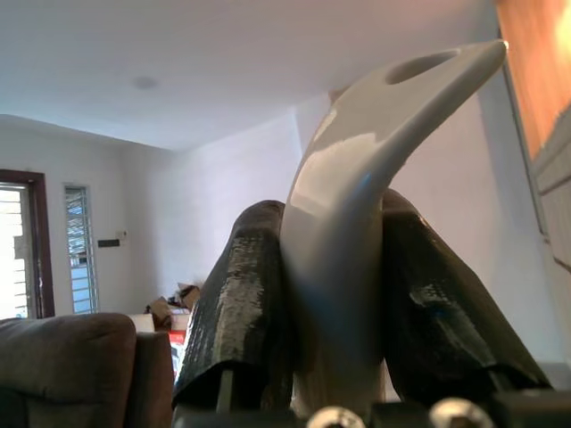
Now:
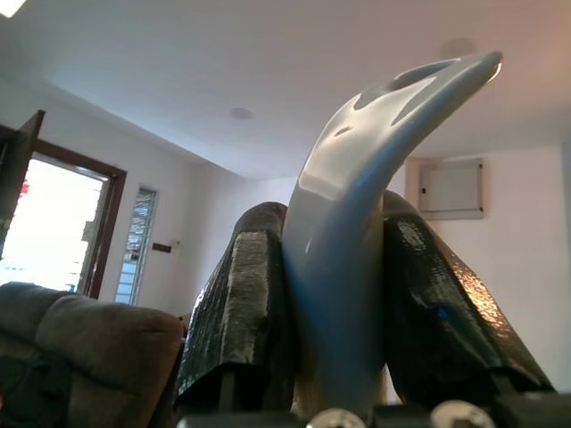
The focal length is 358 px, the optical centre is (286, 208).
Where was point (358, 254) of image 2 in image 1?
on the gripper
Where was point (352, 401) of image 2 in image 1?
on the gripper
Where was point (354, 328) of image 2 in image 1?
on the gripper
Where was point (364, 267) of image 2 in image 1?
on the gripper
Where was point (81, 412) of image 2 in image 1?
out of view
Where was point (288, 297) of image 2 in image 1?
on the gripper
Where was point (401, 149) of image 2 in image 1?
on the gripper
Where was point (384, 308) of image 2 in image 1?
on the gripper
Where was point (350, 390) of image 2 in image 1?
on the gripper
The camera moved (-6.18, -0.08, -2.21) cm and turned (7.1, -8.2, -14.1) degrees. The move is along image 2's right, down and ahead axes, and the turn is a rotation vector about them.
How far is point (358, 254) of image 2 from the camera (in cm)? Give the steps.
In image 1: it moves with the camera, so can't triangulate
Estimated depth ≈ 6.3 cm
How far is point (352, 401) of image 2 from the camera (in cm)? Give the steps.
In image 1: it moves with the camera, so can't triangulate
Estimated depth ≈ 7.0 cm
